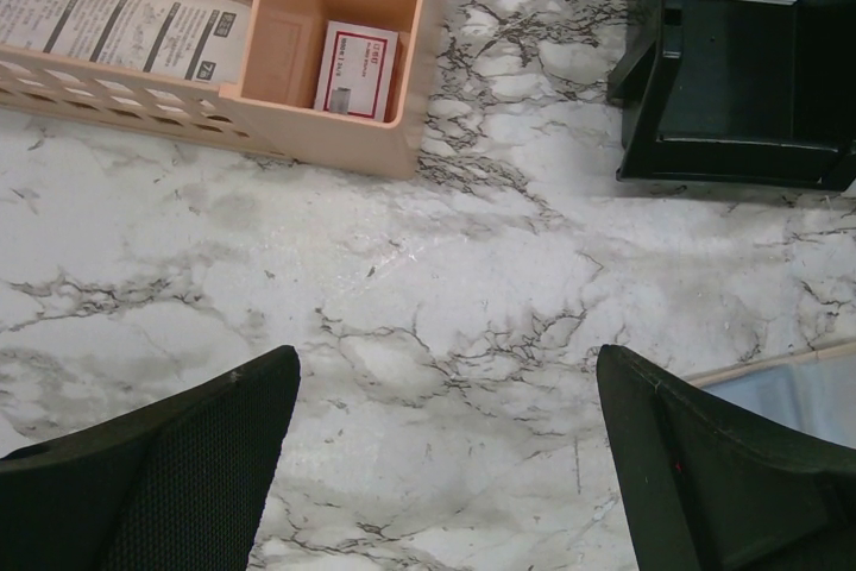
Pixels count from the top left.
Counting only the direction the gripper points, the small box at pixel (x=358, y=70) is ahead of the jaw tips by 18 centimeters.
Counting only the direction the gripper points, the card holder at pixel (x=838, y=393) is ahead of the jaw tips by 5 centimeters.
Lining my fingers up with the small box at pixel (x=358, y=70) takes a sideways move of 5 centimeters to the left.
In the left-right direction, the card holder at pixel (x=838, y=393) is displaced from the claw by 21 centimeters to the right.
